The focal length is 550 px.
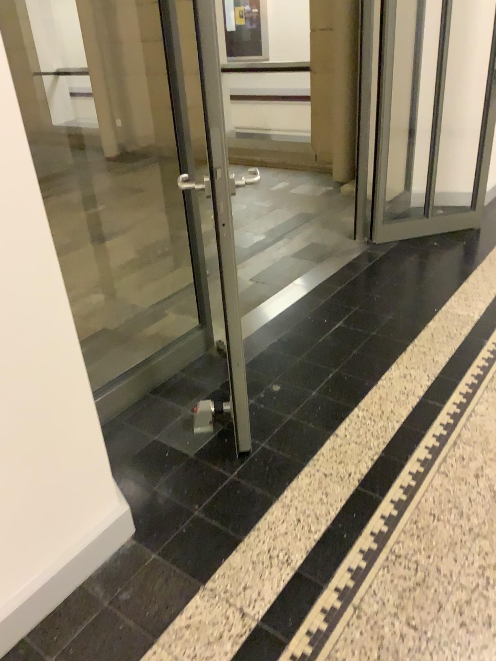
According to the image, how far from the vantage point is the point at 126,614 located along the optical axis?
1585mm

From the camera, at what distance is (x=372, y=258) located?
374 centimetres

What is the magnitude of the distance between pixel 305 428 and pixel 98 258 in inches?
42.5

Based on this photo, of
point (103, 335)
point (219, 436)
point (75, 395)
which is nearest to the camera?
point (75, 395)

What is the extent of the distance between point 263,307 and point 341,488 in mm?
1438

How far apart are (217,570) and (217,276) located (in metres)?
0.92

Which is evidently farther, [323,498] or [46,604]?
[323,498]

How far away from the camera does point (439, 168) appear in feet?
14.3

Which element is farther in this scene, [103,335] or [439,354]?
[103,335]

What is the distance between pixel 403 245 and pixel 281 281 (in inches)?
39.4

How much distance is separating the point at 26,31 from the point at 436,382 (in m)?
2.08

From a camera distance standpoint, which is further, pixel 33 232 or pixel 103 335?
pixel 103 335

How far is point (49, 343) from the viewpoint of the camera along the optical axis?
1405 millimetres

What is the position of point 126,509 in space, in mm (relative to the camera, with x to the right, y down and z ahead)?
(-408, 629, 1866)

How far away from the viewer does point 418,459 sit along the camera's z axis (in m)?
2.06

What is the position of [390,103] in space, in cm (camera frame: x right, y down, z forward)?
(107, -164, 410)

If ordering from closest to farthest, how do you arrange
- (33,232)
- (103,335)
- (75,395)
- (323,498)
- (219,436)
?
(33,232)
(75,395)
(323,498)
(219,436)
(103,335)

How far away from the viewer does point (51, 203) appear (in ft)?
6.36

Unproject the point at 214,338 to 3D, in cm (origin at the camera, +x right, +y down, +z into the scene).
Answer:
(-16, 8, 278)

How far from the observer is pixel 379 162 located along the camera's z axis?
3.62 m

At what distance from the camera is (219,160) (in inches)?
61.2

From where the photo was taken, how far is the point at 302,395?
2459 millimetres

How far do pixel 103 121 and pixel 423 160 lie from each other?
10.1ft
